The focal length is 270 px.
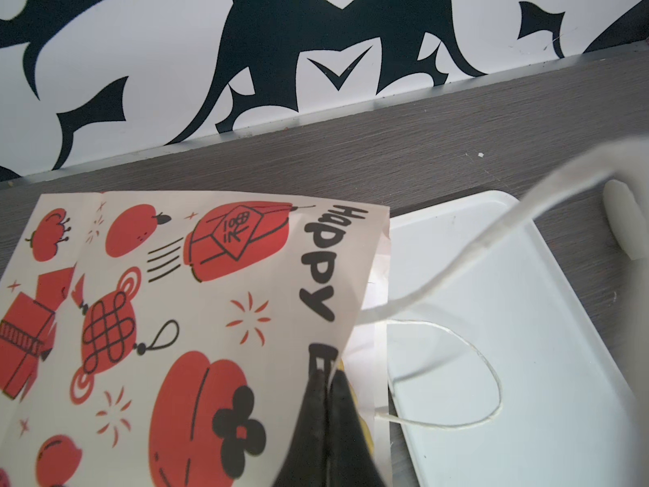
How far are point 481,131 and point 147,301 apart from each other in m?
0.426

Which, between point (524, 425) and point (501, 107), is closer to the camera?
point (524, 425)

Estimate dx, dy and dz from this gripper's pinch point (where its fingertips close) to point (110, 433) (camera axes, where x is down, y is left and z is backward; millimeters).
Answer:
(36, 100, -35)

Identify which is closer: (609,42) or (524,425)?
(524,425)

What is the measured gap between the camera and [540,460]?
0.834ft

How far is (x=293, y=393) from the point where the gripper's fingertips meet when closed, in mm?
17

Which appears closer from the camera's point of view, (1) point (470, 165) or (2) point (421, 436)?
(2) point (421, 436)

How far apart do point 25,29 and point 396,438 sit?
481 mm

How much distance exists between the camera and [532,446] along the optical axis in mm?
257

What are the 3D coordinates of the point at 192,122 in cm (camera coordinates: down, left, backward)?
(-15.4, 17.8, -36.0)

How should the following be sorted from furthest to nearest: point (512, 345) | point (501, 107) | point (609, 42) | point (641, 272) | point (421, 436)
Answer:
point (609, 42) > point (501, 107) > point (641, 272) > point (512, 345) > point (421, 436)

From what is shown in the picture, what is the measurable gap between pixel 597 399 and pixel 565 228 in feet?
0.565

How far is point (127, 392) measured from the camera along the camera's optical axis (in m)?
0.136

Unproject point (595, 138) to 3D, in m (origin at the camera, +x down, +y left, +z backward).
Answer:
(-0.138, -0.381, -0.374)

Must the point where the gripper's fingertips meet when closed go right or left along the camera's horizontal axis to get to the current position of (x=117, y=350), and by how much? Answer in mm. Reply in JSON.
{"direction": "left", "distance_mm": 111}

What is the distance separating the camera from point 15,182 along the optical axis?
354 mm

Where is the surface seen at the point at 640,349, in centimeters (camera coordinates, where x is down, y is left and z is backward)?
(10.4, -33.1, -28.7)

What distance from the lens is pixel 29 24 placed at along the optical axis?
0.232 metres

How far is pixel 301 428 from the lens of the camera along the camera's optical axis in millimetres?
71

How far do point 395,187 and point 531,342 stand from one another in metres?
0.213

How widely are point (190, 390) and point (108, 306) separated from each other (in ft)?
0.278

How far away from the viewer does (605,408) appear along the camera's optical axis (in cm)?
26.7

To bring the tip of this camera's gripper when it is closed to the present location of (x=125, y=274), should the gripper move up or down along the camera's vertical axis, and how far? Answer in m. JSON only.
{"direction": "up", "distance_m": 0.030}

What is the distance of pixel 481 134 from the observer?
371 mm

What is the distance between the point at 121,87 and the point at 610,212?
60.1 cm

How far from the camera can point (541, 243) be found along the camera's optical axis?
309 millimetres

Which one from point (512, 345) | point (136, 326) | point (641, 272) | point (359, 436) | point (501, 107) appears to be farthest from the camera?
point (501, 107)
